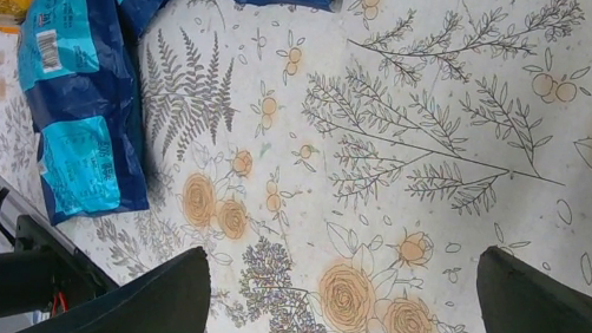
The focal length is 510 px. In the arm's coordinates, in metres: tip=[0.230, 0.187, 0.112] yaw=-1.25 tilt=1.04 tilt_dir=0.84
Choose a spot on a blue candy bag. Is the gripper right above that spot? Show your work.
Blue candy bag: at (74, 64)
Going straight down, the gripper lands at: (495, 228)
Offset right in the image ≈ -0.321 m
Offset up in the image ≈ 0.112 m
Image right, in the arm's axes = (cos(yaw), sin(yaw)) = (cos(-1.25), sin(-1.25)) = (0.315, -0.949)
Image up, in the arm's axes = (-sin(yaw), cos(yaw)) = (0.949, 0.315)
Move = offset right · image right + offset up · image up = -0.321 · (0.315, -0.949) + 0.112 · (0.949, 0.315) = (0.005, 0.340) m
Target = tip + move = (0.230, 0.187) + (0.005, 0.340) = (0.235, 0.527) m
Distance to move = √(0.005² + 0.340²) = 0.340 m
Lined up (within 0.02 m)? 0.340 ≥ 0.02, so no
